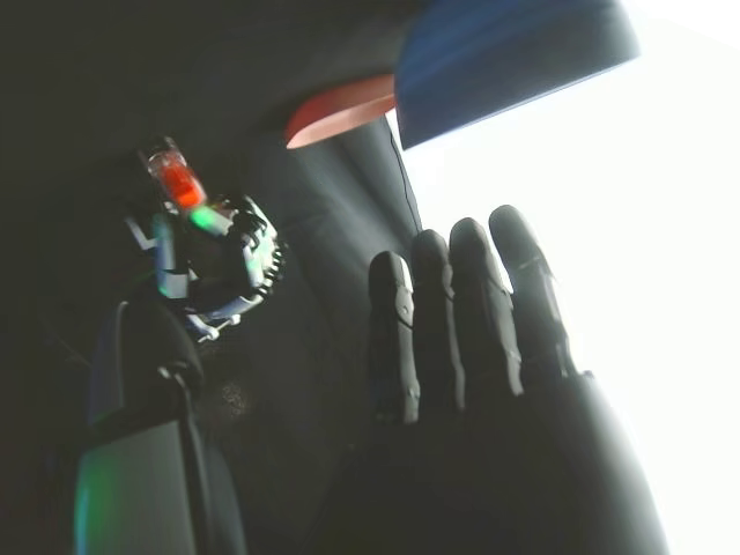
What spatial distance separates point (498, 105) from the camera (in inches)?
6.41

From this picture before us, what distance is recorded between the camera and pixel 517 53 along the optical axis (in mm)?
157

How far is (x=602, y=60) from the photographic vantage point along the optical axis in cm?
15.5

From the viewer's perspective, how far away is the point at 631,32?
16.0 cm
